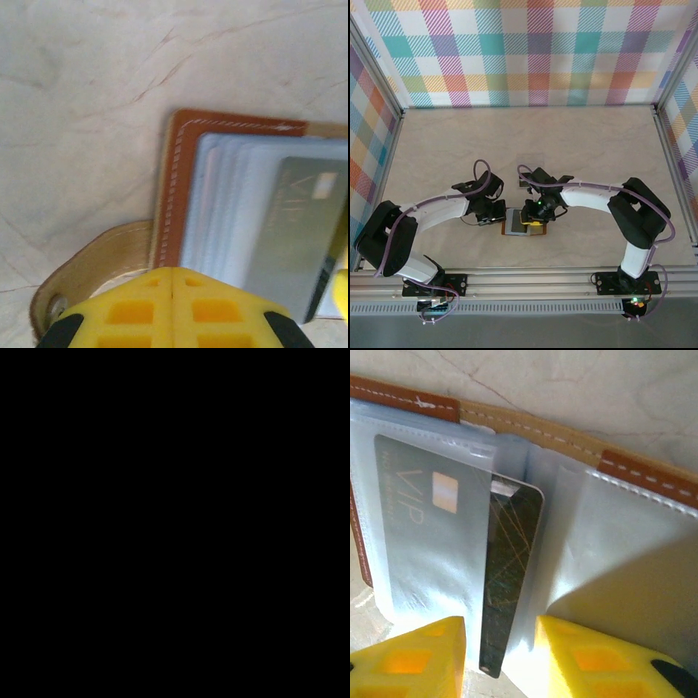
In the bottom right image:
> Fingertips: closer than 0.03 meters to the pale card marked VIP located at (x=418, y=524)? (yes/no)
no
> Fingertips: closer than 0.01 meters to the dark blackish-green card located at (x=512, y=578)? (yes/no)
no
